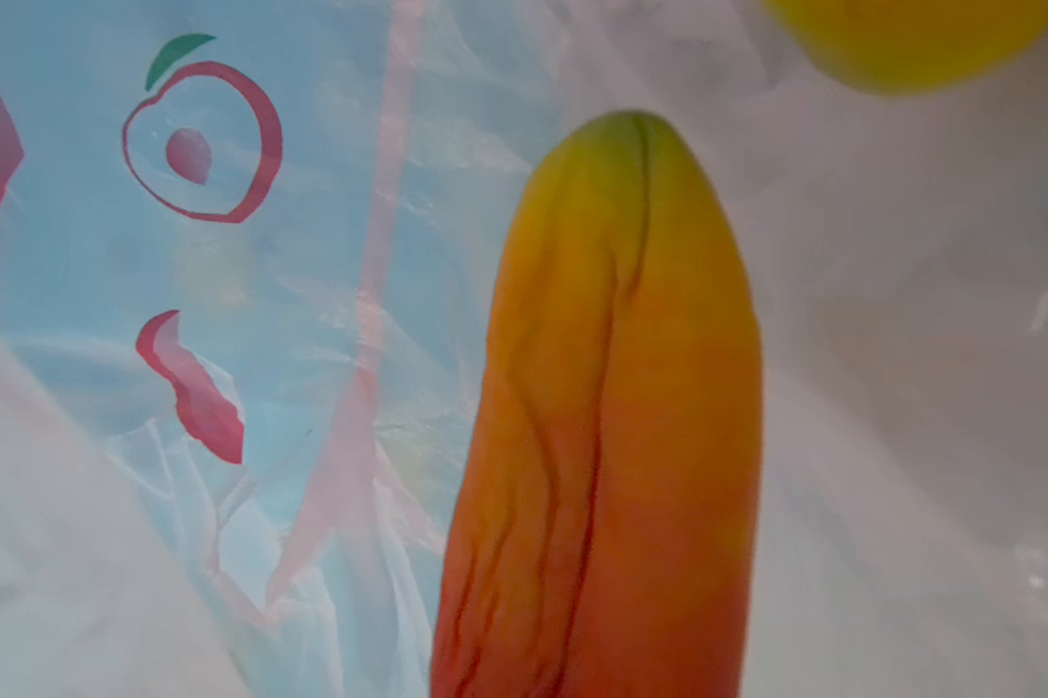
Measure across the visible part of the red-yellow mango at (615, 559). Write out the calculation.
Physical size ≈ 3.6 cm
Opposite edges: (448, 538), (751, 577)
Size in the image = sqrt((751 - 448)^2 + (577 - 538)^2) = 305 px
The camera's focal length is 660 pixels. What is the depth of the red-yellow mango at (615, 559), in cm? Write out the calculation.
Distance = focal length * physical size / size in the image = 660 * 3.6 / 305 = 7.8 cm
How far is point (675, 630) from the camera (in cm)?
7.4
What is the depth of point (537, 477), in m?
0.078
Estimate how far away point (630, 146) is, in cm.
8.3
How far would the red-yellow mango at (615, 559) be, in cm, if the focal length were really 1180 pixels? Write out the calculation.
Distance = focal length * physical size / size in the image = 1180 * 3.6 / 305 = 13.9 cm
